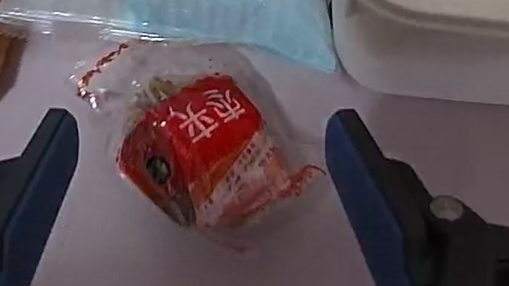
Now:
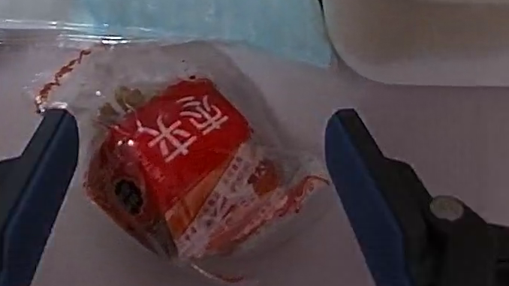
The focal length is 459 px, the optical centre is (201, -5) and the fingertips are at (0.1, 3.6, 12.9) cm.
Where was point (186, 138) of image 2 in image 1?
[210, 124]
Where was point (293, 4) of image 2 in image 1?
[307, 18]
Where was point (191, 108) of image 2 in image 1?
[215, 99]
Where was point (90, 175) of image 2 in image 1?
[123, 151]
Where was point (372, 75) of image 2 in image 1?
[371, 84]
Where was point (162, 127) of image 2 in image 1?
[190, 113]
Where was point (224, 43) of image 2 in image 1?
[247, 46]
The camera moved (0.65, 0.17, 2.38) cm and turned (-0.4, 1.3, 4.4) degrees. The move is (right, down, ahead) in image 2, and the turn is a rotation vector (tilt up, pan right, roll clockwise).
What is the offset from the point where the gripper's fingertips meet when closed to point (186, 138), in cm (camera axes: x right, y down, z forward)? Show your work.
Same point in image 1: (210, 124)
Lens distortion: small
With the camera's turn undone = (210, 124) rotated by (0.4, -1.3, -4.4) degrees = (209, 120)
Parallax in x = 209 - 186 = 23 px
Pixels from centre = 209 - 201 = 8 px
Depth = (focal length * move right - pixels from centre * move ahead) / parallax = (459 * 0.65 - 8 * 2.38) / 23 = (298.35 - 19.04) / 23 = 279.31 / 23 = 12.1 cm
Right of the camera = (x - centre x) * depth / focal length = (186 - 201) * 12.1 / 459 = -0.4 cm
Down from the camera = (y - centre y) * depth / focal length = (138 - (-5)) * 12.1 / 459 = 3.8 cm
From the fingertips = (right, down, depth) - fingertips = (-0.4, 3.8, 12.1) - (0.1, 3.6, 12.9) = (-0.5, 0.2, -0.8) cm
If I closed now, would that point be between the fingertips? yes
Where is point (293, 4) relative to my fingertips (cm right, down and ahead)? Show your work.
Same point in image 1: (307, 18)
Lens distortion: small
With the camera's turn undone = (307, 18) rotated by (0.4, -1.3, -4.4) degrees = (297, 7)
Parallax in x = 297 - 293 = 4 px, too small to triangulate
Depth by eye ~ 12.5 cm
Right of the camera = (x - centre x) * depth / focal length = (293 - 201) * 12.5 / 459 = 2.5 cm
Down from the camera = (y - centre y) * depth / focal length = (4 - (-5)) * 12.5 / 459 = 0.2 cm
From the fingertips = (right, down, depth) - fingertips = (2.5, 0.2, 12.5) - (0.1, 3.6, 12.9) = (2.4, -3.4, -0.4) cm
If I closed now, would that point be between the fingertips? no
